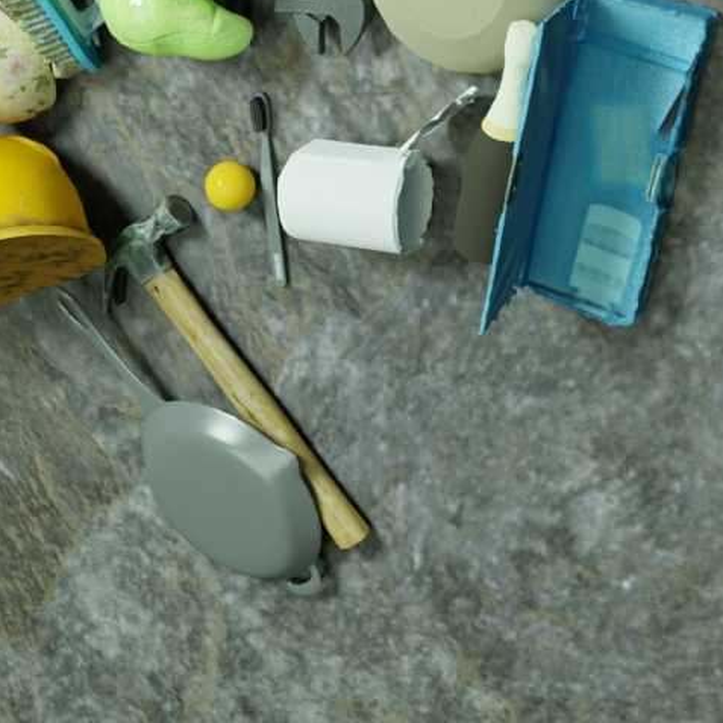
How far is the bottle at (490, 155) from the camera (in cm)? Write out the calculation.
Endpoints: (520, 19), (470, 261)
Actual size: about 17.0 cm
Size in the image = sqrt((520 - 470)^2 + (261 - 19)^2) = 247 px
Focal length: about 1390 px
Depth = focal length * actual size / size in the image = 1390 * 17.0 / 247 = 95.7 cm
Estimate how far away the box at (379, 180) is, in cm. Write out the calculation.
Endpoints: (285, 163), (479, 96)
Actual size: about 14.9 cm
Size in the image = sqrt((479 - 285)^2 + (163 - 96)^2) = 205 px
Depth = focal length * actual size / size in the image = 1390 * 14.9 / 205 = 101.0 cm
